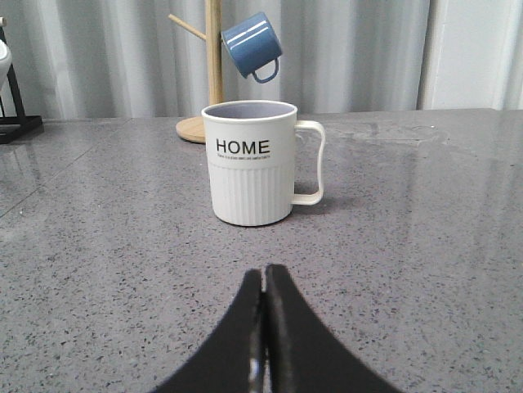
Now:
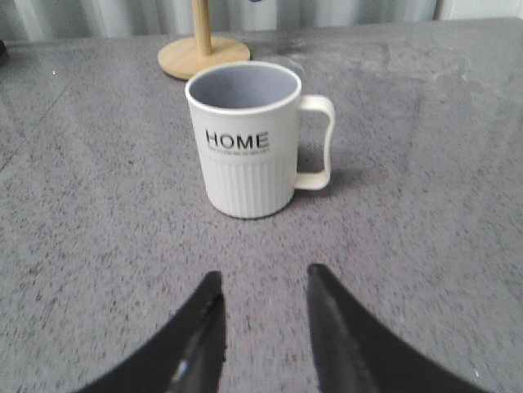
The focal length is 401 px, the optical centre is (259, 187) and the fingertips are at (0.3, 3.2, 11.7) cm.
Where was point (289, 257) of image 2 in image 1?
[286, 251]
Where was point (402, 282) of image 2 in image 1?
[389, 269]
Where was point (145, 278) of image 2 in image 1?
[153, 264]
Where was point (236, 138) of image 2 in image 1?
[242, 144]
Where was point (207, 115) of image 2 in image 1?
[218, 124]
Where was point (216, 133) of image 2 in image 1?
[225, 140]
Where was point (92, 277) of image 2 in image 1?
[105, 263]
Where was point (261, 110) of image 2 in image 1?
[264, 119]
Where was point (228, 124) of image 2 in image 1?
[235, 131]
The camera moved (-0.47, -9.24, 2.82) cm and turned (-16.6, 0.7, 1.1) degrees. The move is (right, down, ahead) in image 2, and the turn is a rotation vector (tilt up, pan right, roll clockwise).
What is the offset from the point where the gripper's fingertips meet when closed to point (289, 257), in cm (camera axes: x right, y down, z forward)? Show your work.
Match in image 1: (286, 251)
Lens distortion: small
With the camera's turn undone = (286, 251) rotated by (16.6, -0.7, -1.1) degrees = (281, 133)
Disparity in y = 133 − 257 = -124 px
Pixels from centre = 133 − 187 = -54 px
Depth = (focal length × move down − pixels from centre × move ahead) ÷ disparity = (401 × (-9.24) − (-54) × 2.82) ÷ (-124) = (-3705.24 − (-152.28)) ÷ (-124) = -3552.96 ÷ (-124) = 28.7 cm
Right of the camera = (x − centre x) × depth ÷ focal length = (289 − 259) × 28.7 ÷ 401 = 2.1 cm
Down from the camera = (y − centre y) × depth ÷ focal length = (257 − 187) × 28.7 ÷ 401 = 5.0 cm
From the fingertips = (right, down, depth) − fingertips = (2.1, 5.0, 28.7) − (0.3, 3.2, 11.7) = (1.8, 1.8, 17.0) cm
Between the fingers? no
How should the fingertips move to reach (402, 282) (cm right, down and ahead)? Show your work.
Match in image 1: (389, 269)
Lens distortion: small
With the camera's turn undone = (389, 269) rotated by (16.6, -0.7, -1.1) degrees = (382, 149)
Disparity in y = 149 − 282 = -133 px
Pixels from centre = 149 − 187 = -38 px
Depth = (focal length × move down − pixels from centre × move ahead) ÷ disparity = (401 × (-9.24) − (-38) × 2.82) ÷ (-133) = (-3705.24 − (-107.16)) ÷ (-133) = -3598.08 ÷ (-133) = 27.1 cm
Right of the camera = (x − centre x) × depth ÷ focal length = (402 − 259) × 27.1 ÷ 401 = 9.7 cm
Down from the camera = (y − centre y) × depth ÷ focal length = (282 − 187) × 27.1 ÷ 401 = 6.4 cm
From the fingertips = (right, down, depth) − fingertips = (9.7, 6.4, 27.1) − (0.3, 3.2, 11.7) = (9.4, 3.2, 15.4) cm
Between the fingers? no
